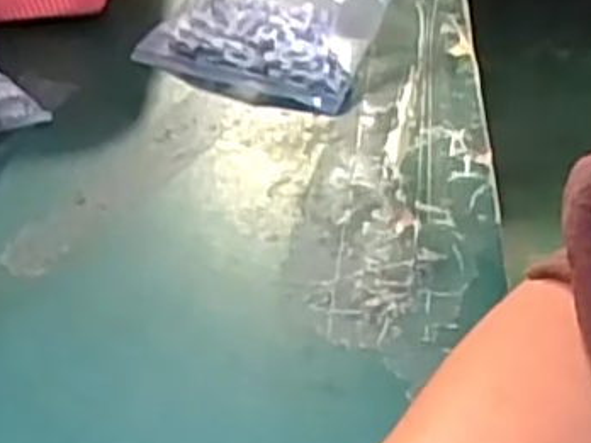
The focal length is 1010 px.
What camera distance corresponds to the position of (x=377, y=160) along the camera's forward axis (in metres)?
0.53

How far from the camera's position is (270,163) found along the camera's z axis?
1.742ft

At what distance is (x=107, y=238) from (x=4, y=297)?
0.06 m

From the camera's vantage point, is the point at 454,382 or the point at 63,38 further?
the point at 63,38

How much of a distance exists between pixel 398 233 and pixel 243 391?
0.368 ft

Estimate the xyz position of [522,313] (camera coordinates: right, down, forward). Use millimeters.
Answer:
(76, 31, 336)

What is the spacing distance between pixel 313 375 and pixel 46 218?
0.17 meters

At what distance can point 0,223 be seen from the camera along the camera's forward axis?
1.677 feet

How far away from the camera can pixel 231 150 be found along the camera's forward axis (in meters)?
0.54

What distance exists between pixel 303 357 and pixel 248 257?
6.7 centimetres

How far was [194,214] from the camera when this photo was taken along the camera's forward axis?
0.50 meters

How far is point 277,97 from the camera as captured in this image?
22.77 inches

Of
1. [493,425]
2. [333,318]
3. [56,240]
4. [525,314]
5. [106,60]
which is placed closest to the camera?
[493,425]

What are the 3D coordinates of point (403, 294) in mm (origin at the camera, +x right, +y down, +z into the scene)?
(48, 33, 447)

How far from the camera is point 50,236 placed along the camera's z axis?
1.641ft

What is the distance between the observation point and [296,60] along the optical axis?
0.58 metres

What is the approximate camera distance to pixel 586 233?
1.013 feet

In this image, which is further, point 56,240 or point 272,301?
point 56,240

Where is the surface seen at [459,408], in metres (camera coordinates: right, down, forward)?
(0.050, 0.057, 0.303)

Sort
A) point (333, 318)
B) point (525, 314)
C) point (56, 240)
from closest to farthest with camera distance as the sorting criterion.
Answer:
point (525, 314)
point (333, 318)
point (56, 240)

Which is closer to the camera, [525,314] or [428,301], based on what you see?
[525,314]

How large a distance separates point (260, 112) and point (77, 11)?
161 millimetres

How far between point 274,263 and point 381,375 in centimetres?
8.3
